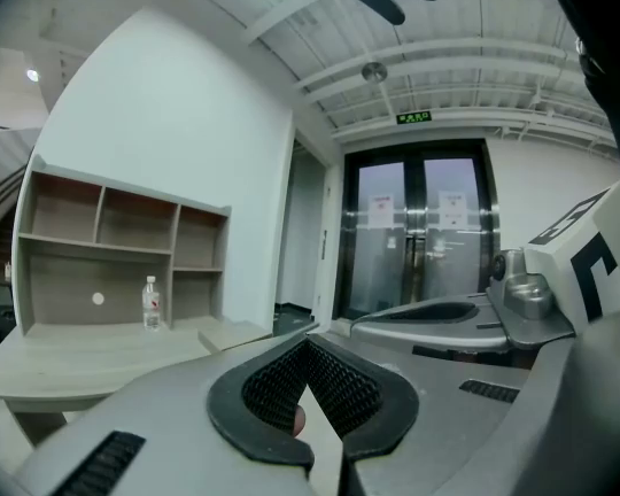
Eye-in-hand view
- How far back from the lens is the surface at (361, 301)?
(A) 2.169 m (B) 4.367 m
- (A) 2.169 m
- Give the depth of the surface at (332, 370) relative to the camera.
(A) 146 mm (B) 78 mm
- (B) 78 mm
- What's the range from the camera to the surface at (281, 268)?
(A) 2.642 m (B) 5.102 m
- (A) 2.642 m
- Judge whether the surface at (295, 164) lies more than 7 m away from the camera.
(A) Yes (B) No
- (B) No
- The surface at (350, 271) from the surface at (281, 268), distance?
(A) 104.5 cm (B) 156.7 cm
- (A) 104.5 cm
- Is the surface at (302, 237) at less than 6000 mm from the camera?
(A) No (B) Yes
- (B) Yes
